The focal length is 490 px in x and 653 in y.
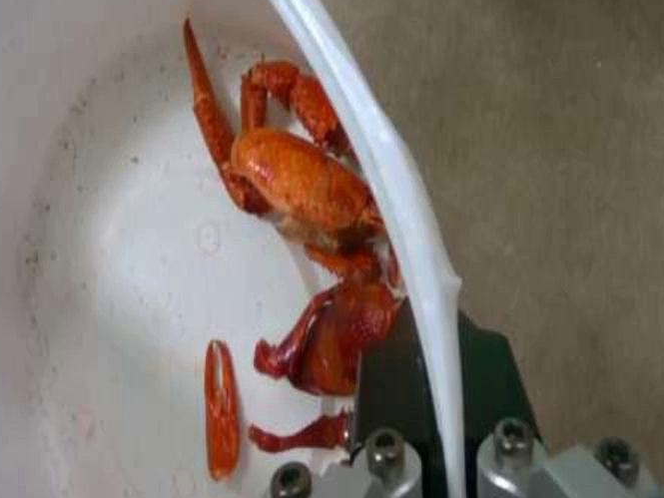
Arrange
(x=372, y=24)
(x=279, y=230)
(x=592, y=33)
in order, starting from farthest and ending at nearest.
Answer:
(x=372, y=24) → (x=592, y=33) → (x=279, y=230)

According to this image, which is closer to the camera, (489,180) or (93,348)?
(93,348)

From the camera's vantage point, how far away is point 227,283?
20.1 centimetres

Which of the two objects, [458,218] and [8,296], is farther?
[458,218]

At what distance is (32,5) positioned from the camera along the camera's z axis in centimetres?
18.9

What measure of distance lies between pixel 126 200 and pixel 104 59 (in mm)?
42

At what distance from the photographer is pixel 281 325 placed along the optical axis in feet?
0.628

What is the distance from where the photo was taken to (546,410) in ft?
2.104

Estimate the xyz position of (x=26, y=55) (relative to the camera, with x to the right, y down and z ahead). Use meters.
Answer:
(-0.113, -0.054, 0.198)

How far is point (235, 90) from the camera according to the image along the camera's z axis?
7.47 inches

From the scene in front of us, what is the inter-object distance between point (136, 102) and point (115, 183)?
0.094ft

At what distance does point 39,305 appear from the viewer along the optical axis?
8.98 inches

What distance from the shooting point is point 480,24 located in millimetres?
651

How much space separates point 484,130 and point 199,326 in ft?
1.771

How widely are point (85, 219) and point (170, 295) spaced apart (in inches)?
1.86

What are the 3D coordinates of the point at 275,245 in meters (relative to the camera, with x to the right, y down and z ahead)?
(-0.021, -0.001, 0.192)

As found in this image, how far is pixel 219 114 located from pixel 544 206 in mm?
539

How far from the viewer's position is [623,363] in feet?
1.925

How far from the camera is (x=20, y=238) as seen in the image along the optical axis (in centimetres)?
22.4

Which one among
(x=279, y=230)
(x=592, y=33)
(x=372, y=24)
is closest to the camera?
(x=279, y=230)

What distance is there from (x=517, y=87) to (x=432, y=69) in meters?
0.119

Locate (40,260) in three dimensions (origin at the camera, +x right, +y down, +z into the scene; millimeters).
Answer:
(-126, 4, 227)
